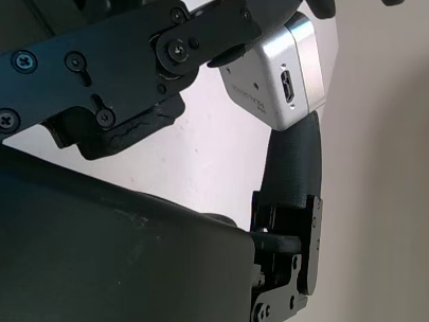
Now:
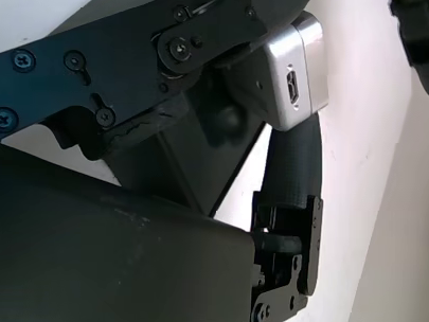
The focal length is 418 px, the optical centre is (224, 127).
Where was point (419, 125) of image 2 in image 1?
[341, 54]
